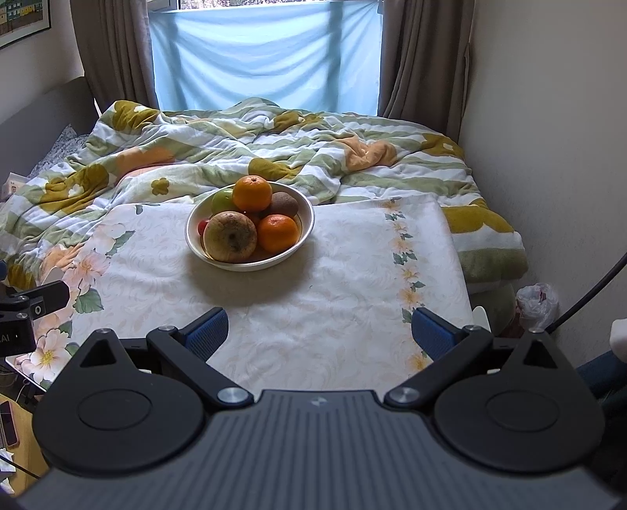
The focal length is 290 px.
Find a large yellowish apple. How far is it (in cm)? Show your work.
Location: (230, 236)
Edges: (224, 262), (236, 212)
Size in the image = sqrt((236 - 224)**2 + (262 - 212)**2) = 51 px
True size ~ 6.5 cm
Distance = focal length * true size / size in the image = 290 * 6.5 / 51 = 37.0 cm
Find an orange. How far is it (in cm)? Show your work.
Location: (252, 193)
Edges: (232, 193), (272, 193)
Size in the image = 272 - 232 = 40 px
True size ~ 5.8 cm
Distance = focal length * true size / size in the image = 290 * 5.8 / 40 = 42.0 cm
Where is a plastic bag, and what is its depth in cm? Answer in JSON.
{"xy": [538, 301], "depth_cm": 63.0}
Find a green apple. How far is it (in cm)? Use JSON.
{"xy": [221, 200], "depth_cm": 42.1}
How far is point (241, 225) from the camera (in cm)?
36.0
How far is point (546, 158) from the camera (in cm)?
65.7
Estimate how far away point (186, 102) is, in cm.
145.6
